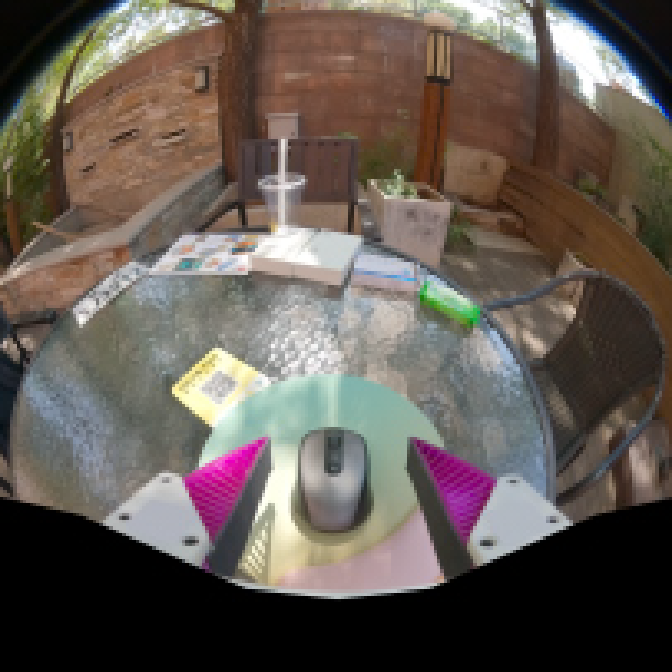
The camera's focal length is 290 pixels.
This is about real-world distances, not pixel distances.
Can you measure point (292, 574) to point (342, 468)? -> around 9.8 cm
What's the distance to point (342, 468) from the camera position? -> around 20.2 cm
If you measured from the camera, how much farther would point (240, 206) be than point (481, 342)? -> around 71.6 cm
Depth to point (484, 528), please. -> around 6.7 cm
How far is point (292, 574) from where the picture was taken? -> around 15.8 cm
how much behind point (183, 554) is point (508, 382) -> around 25.5 cm
